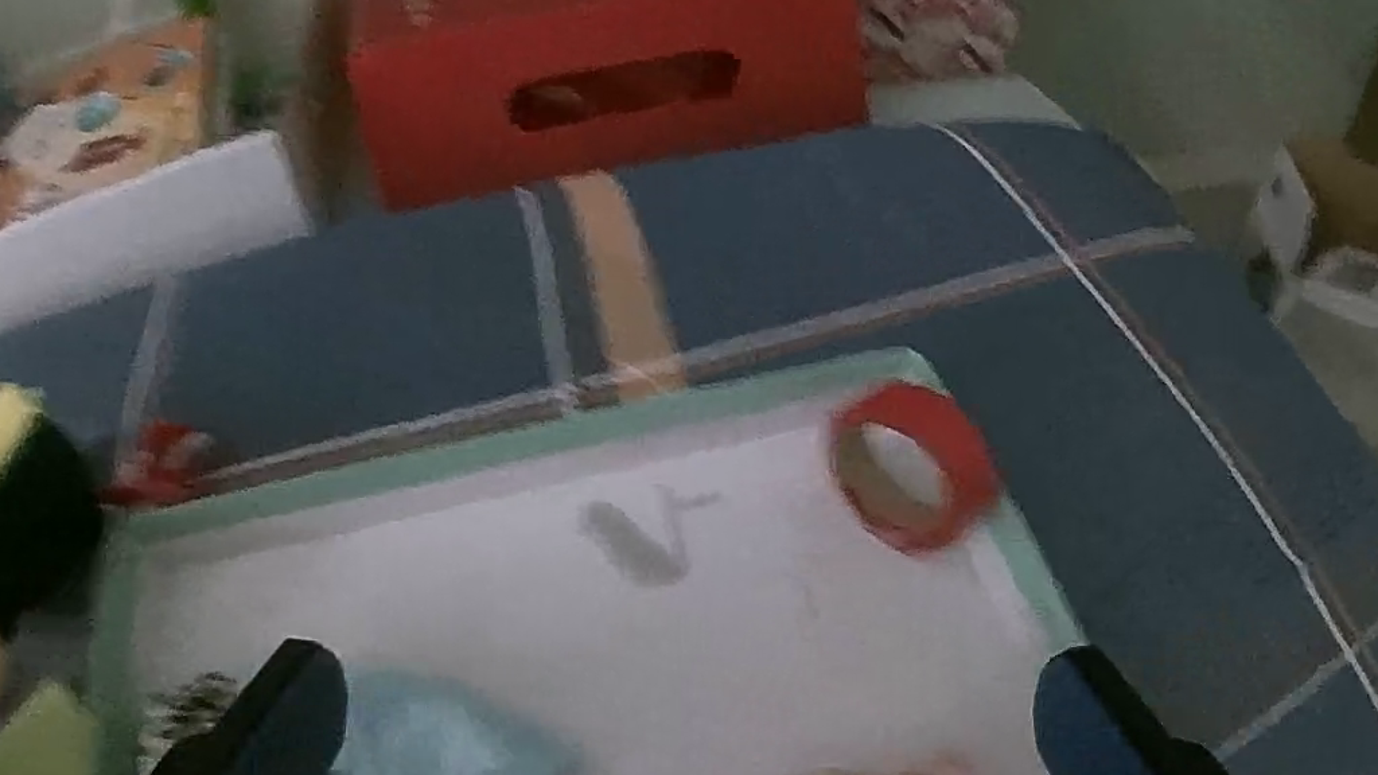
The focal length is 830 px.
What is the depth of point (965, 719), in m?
0.226
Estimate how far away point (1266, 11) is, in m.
0.894
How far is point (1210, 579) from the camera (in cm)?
24.5
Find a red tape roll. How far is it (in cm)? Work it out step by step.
Position in the image: (903, 407)
Endpoints: (865, 395), (962, 536)
Apparent size = sqrt((962 - 865)^2 + (536 - 395)^2) = 171 px
Real size: about 5.3 cm
Distance = focal length * real size / apparent size = 830 * 5.3 / 171 = 25.7 cm
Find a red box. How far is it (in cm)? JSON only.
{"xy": [588, 37], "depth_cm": 46.8}
